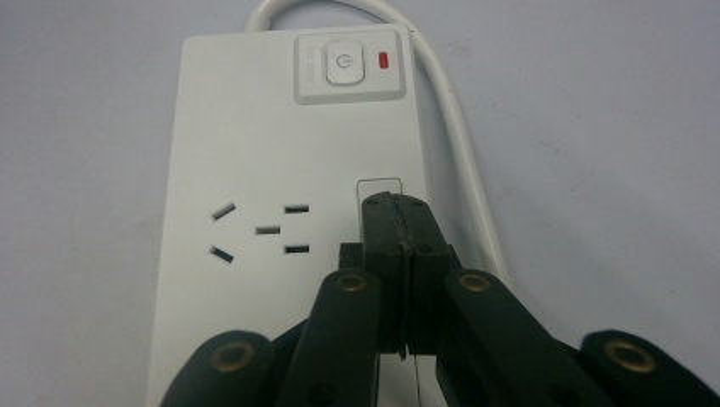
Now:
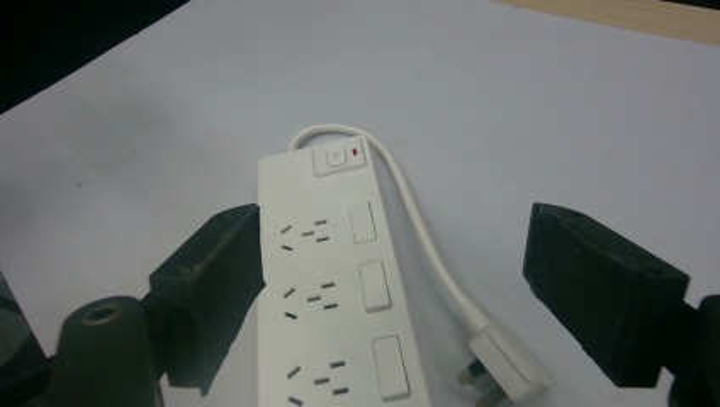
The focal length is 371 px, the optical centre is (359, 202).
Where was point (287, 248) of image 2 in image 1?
[223, 256]
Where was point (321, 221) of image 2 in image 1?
[299, 207]
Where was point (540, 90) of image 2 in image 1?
out of view
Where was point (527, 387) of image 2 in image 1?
out of view
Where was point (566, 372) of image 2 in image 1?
out of view
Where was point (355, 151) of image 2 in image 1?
[385, 60]
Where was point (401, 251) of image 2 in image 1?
hidden
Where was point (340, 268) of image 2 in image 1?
hidden
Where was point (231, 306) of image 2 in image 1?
on the gripper
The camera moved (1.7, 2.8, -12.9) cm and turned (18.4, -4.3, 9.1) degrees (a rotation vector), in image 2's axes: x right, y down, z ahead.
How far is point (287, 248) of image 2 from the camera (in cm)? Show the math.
Same point in image 1: (223, 256)
Lens distortion: small
With the camera's turn undone = (223, 256) rotated by (-18.4, 4.3, -9.1) degrees = (261, 407)
Shift in y = 407 − 248 = 159 px
Pixels from centre = 407 − 202 = 205 px
Depth = (focal length × move down − pixels from centre × move ahead) ÷ shift = (371 × 2.8 − 205 × (-12.9)) ÷ 159 = (1038.8 − (-2644.5)) ÷ 159 = 3683.3 ÷ 159 = 23.2 cm
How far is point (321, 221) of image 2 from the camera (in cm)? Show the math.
Same point in image 1: (299, 207)
Lens distortion: small
With the camera's turn undone = (299, 207) rotated by (-18.4, 4.3, -9.1) degrees = (336, 338)
Shift in y = 338 − 221 = 117 px
Pixels from centre = 338 − 202 = 136 px
Depth = (focal length × move down − pixels from centre × move ahead) ÷ shift = (371 × 2.8 − 136 × (-12.9)) ÷ 117 = (1038.8 − (-1754.4)) ÷ 117 = 2793.2 ÷ 117 = 23.9 cm
